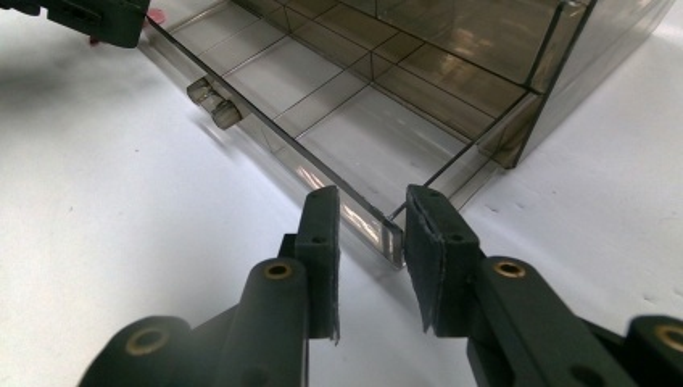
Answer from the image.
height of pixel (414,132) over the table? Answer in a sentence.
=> Its height is 0 cm.
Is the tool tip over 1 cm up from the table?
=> Yes
